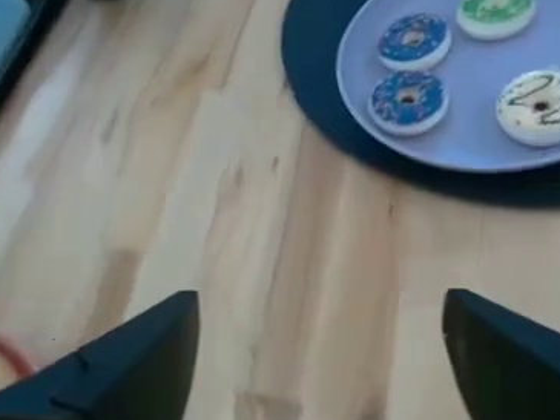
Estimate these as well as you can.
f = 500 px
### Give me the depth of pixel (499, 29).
about 33 cm

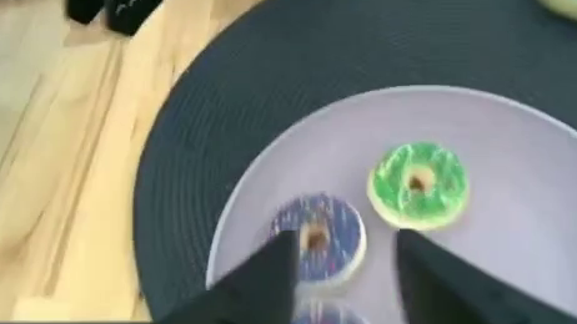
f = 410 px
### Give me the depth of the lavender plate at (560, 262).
about 17 cm

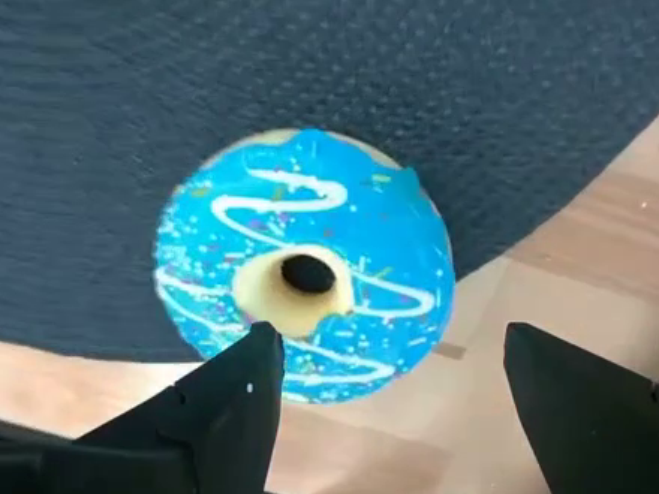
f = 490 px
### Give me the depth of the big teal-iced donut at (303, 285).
about 14 cm

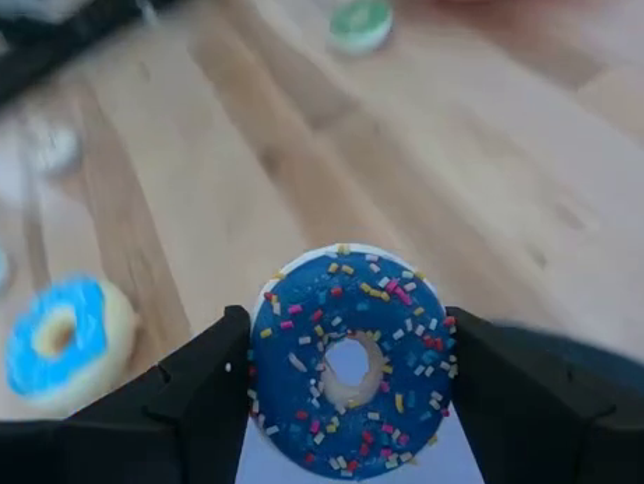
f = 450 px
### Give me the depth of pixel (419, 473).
about 19 cm

